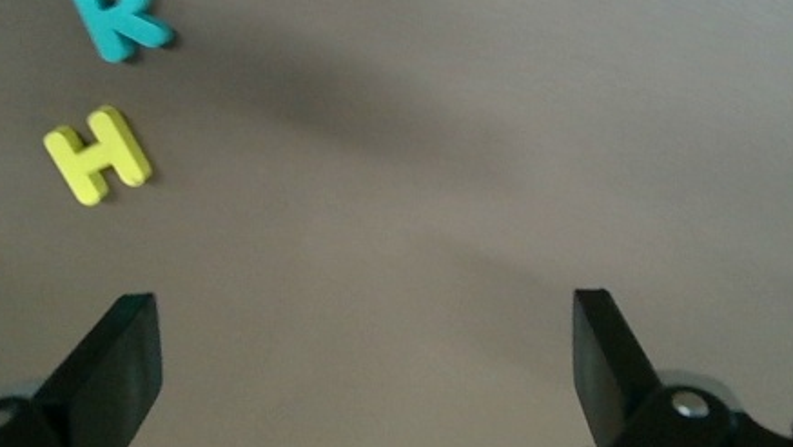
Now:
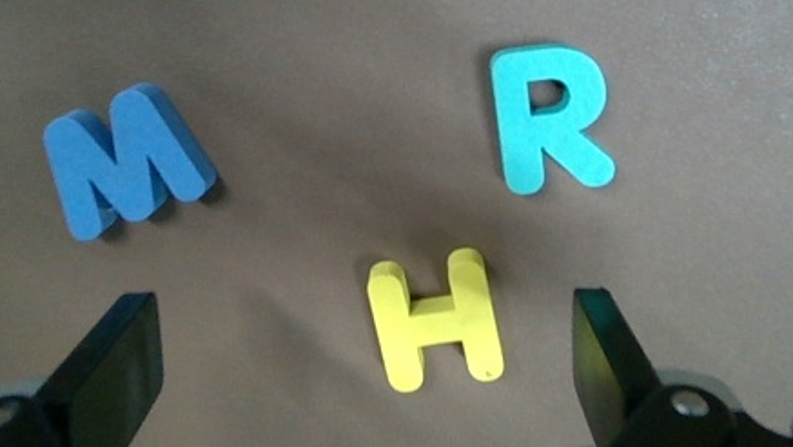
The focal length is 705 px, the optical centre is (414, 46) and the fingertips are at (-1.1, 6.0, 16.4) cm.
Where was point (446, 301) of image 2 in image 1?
[97, 140]
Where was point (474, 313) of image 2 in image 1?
[113, 144]
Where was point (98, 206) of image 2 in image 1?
out of view
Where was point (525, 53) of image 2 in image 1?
out of view
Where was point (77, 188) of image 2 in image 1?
out of view
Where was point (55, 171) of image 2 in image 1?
out of view
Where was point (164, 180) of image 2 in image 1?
out of view
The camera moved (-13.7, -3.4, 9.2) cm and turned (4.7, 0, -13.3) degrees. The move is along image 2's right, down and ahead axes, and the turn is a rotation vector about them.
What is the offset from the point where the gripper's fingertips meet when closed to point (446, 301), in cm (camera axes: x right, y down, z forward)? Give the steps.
Same point in image 1: (97, 140)
Lens distortion: small
Corrected for the turn = (97, 140) rotated by (-4.7, 0, 13.3) degrees = (74, 122)
Shift in x = 74 - 446 = -372 px
Pixels from centre = 74 - 414 = -340 px
Depth = (focal length * move right - pixels from centre * move ahead) / shift = (705 * (-13.7) - (-340) * 9.2) / (-372) = (-9658.5 - (-3128)) / (-372) = -6530.5 / (-372) = 17.6 cm
Right of the camera = (x - centre x) * depth / focal length = (446 - 414) * 17.6 / 705 = 0.8 cm
Down from the camera = (y - centre y) * depth / focal length = (301 - 46) * 17.6 / 705 = 6.4 cm
Offset = (right, down, depth) - fingertips = (0.8, 6.4, 17.6) - (-1.1, 6.0, 16.4) = (1.9, 0.4, 1.2) cm
Is that point where the fingertips would close? maybe
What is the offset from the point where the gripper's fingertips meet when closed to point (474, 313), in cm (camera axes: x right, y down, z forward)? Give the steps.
Same point in image 1: (113, 144)
Lens distortion: small
Corrected for the turn = (113, 144) rotated by (-4.7, 0, 13.3) degrees = (88, 130)
Shift in x = 88 - 474 = -386 px
Pixels from centre = 88 - 414 = -326 px
Depth = (focal length * move right - pixels from centre * move ahead) / shift = (705 * (-13.7) - (-326) * 9.2) / (-386) = (-9658.5 - (-2999.2)) / (-386) = -6659.3 / (-386) = 17.3 cm
Right of the camera = (x - centre x) * depth / focal length = (474 - 414) * 17.3 / 705 = 1.5 cm
Down from the camera = (y - centre y) * depth / focal length = (313 - 46) * 17.3 / 705 = 6.6 cm
Offset = (right, down, depth) - fingertips = (1.5, 6.6, 17.3) - (-1.1, 6.0, 16.4) = (2.6, 0.6, 0.9) cm
Is that point where the fingertips would close? maybe
